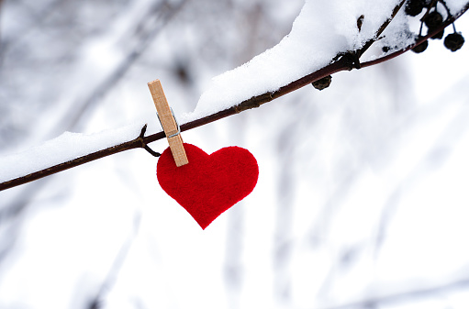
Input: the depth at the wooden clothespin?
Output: ~22.3cm
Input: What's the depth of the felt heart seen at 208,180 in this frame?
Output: ~26.1cm
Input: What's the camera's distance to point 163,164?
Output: ~25.2cm
